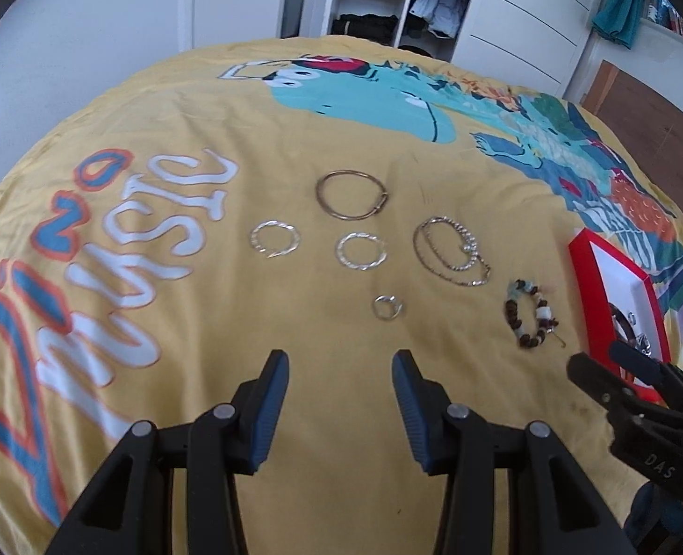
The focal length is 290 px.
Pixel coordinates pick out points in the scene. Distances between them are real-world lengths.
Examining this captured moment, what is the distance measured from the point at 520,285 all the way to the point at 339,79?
507mm

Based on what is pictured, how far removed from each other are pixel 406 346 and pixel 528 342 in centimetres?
11.6

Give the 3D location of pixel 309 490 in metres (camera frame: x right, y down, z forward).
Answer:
(-0.017, 0.111, 0.120)

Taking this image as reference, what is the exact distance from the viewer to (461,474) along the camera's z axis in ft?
0.170

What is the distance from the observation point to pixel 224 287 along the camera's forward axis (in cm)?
18.6

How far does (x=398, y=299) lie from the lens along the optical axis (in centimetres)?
20.7

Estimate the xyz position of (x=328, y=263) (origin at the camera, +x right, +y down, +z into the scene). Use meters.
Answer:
(-0.010, -0.011, 0.217)

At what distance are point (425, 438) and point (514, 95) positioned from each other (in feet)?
3.918

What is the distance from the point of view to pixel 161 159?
0.255 metres

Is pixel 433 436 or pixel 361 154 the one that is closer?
pixel 433 436

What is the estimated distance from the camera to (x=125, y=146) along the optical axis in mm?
265

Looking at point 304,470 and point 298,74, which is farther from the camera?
point 298,74

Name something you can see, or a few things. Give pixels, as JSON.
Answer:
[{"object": "small silver ring", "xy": [386, 306]}, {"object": "large gold bangle", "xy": [351, 194]}]

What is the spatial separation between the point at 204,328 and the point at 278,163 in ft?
0.637

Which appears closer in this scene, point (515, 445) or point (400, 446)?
point (515, 445)

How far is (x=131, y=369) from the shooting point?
0.133 metres

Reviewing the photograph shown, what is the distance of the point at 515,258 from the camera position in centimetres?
25.8

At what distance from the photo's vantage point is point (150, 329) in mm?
152
